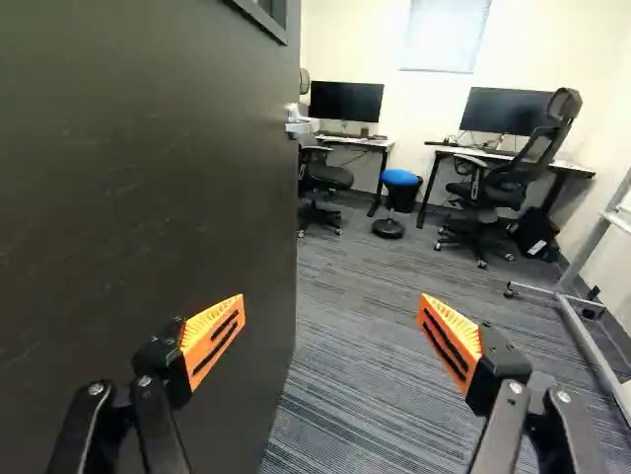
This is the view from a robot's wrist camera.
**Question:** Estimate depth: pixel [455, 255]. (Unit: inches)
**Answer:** 81.3 inches

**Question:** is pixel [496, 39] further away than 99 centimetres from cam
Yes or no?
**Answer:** Yes

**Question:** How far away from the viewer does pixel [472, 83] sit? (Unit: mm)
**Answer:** 2294 millimetres

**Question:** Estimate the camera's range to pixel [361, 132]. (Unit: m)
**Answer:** 2.774 metres

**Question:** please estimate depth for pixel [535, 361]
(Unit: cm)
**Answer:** 118.3 centimetres

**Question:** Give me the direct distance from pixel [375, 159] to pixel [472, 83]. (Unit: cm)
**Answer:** 117.6 centimetres

